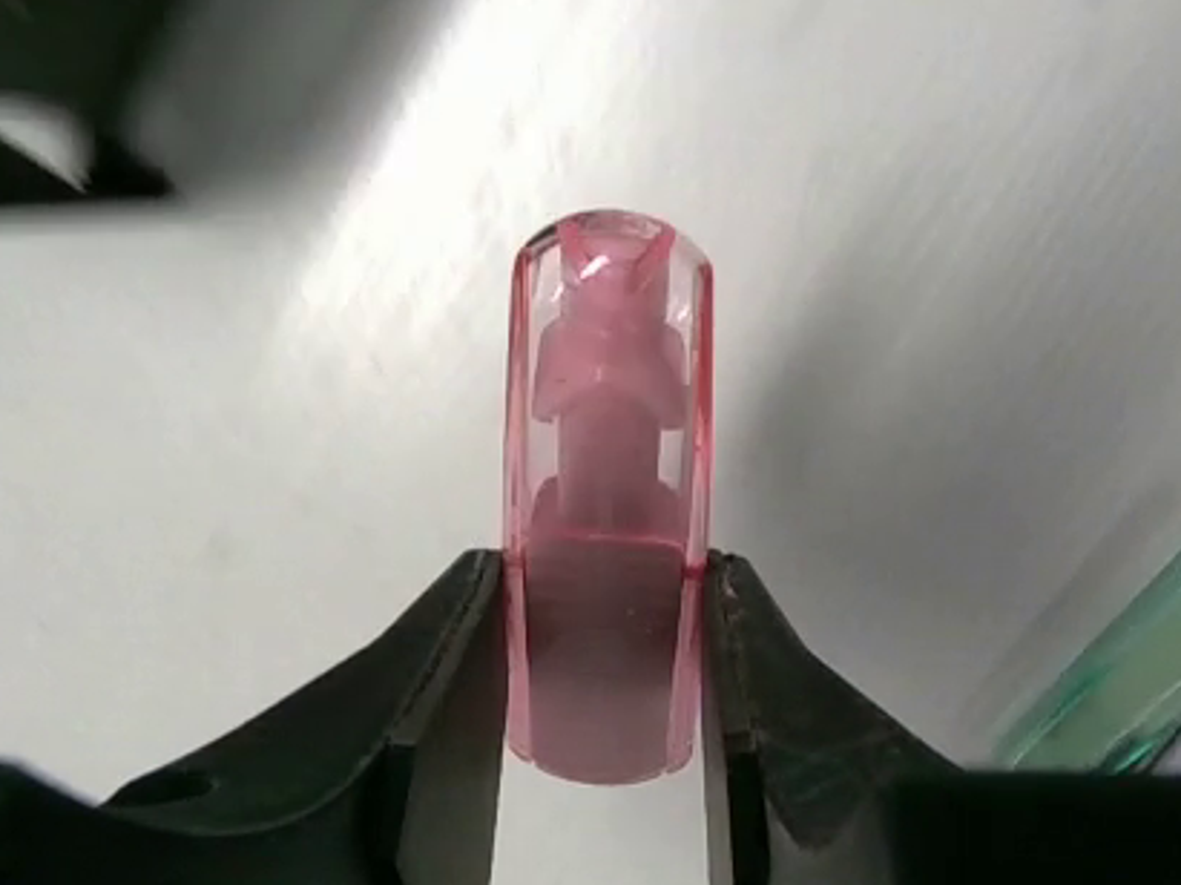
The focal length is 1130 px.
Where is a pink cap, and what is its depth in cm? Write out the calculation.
Pixel: (607, 426)
Endpoints: (508, 496), (709, 500)
Apparent size = √((709 - 508)² + (500 - 496)²) = 201 px
Real size ≈ 2.4 cm
Distance = focal length × real size / apparent size = 1130 × 2.4 / 201 = 13.5 cm
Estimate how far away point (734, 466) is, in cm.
25.5
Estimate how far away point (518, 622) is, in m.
0.141
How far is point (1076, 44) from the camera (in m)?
0.229
